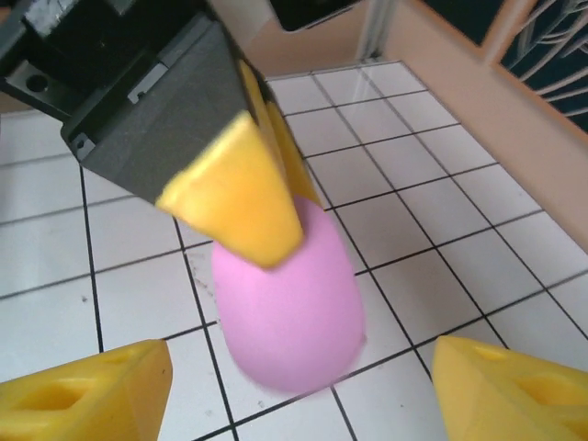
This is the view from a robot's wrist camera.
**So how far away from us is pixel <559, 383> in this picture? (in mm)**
69

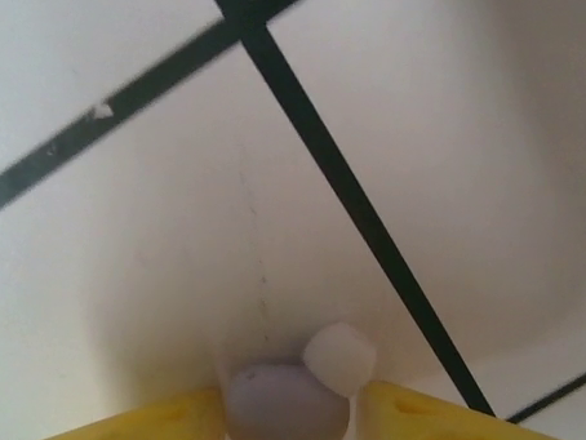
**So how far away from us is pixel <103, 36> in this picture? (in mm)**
63

